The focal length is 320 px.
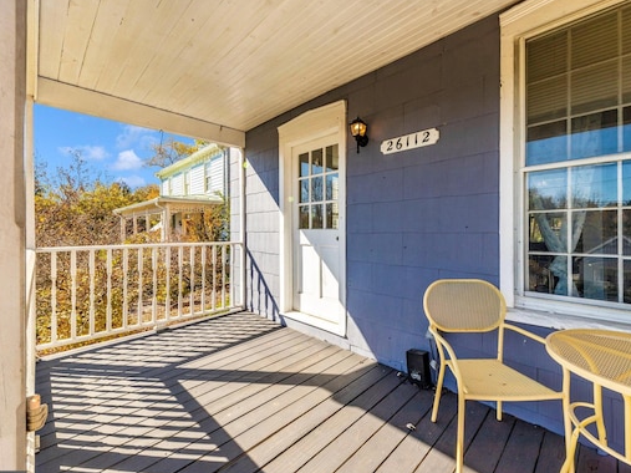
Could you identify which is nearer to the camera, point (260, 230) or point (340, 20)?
point (340, 20)

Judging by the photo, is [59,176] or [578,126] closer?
[578,126]

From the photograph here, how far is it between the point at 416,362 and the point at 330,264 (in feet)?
4.55

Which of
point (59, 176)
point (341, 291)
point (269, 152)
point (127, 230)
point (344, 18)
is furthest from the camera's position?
point (127, 230)

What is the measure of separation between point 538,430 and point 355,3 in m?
2.72

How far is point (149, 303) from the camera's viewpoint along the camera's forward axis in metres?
6.94

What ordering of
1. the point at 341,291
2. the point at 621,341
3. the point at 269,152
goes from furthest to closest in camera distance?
the point at 269,152 → the point at 341,291 → the point at 621,341

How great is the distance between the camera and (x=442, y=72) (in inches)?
88.2

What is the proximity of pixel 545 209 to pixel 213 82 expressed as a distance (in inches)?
113

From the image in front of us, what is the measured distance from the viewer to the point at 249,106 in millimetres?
3603

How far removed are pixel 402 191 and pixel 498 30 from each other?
1191mm

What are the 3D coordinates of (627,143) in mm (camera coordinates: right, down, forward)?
(1604, -476, 1544)

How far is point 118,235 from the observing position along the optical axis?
24.7 ft

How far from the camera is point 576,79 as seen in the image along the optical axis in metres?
1.73

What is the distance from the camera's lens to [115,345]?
3.32 metres

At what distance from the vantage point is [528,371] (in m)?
1.85

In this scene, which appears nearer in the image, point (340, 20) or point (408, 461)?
point (408, 461)

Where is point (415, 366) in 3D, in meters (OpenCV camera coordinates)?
(0.73, 0.94, 2.32)

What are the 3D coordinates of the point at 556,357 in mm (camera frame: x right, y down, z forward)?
(926, 464, 1180)

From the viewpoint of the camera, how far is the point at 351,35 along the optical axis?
7.46 feet

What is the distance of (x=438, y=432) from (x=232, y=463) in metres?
1.11

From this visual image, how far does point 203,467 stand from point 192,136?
343 cm

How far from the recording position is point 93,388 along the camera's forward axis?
2468 mm
